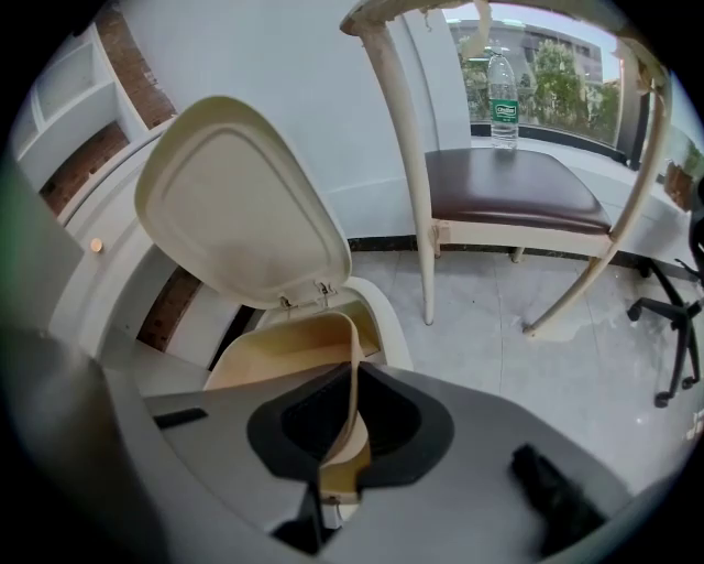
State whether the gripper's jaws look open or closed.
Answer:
Mostly closed, around a beige rim
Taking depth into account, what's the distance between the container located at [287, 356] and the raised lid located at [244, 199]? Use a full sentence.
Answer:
The real-world distance between the container located at [287, 356] and the raised lid located at [244, 199] is approximately 15.8 cm.
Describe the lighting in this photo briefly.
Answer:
Bright, with daylight from a window
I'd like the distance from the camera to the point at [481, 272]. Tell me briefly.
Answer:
The depth of the point at [481, 272] is 56.5 cm.
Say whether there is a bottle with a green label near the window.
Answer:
Yes, a clear bottle with a green label is near the window.
